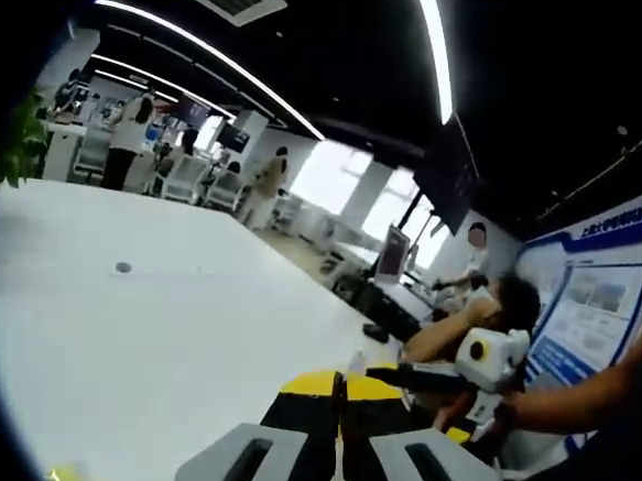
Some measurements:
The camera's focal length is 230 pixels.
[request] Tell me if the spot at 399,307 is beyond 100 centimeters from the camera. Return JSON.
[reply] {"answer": false}
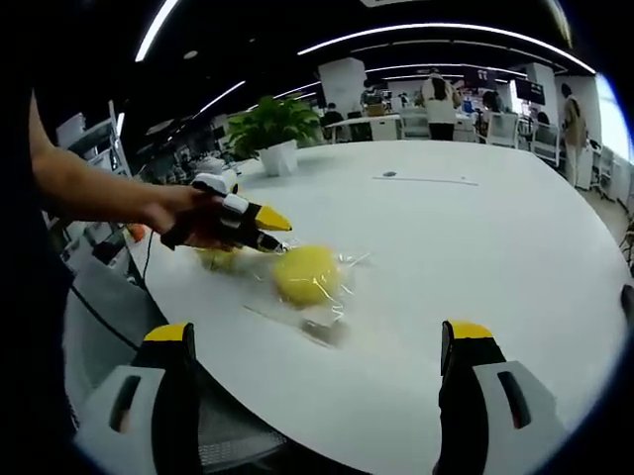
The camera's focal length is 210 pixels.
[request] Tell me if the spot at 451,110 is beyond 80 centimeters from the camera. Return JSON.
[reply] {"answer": true}
